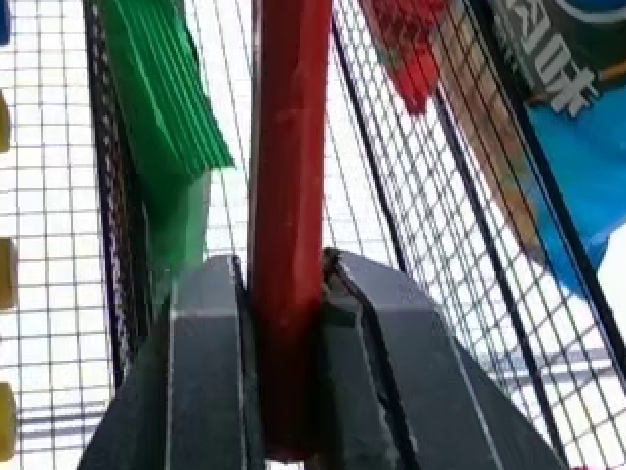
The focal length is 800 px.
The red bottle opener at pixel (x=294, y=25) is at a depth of 0.08 m.
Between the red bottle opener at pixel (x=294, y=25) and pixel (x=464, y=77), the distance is 0.26 m.
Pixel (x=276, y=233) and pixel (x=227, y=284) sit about 0.01 m from each other.
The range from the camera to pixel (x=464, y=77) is 0.32 m.
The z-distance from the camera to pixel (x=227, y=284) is 0.09 m.
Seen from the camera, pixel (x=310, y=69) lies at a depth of 0.08 m.
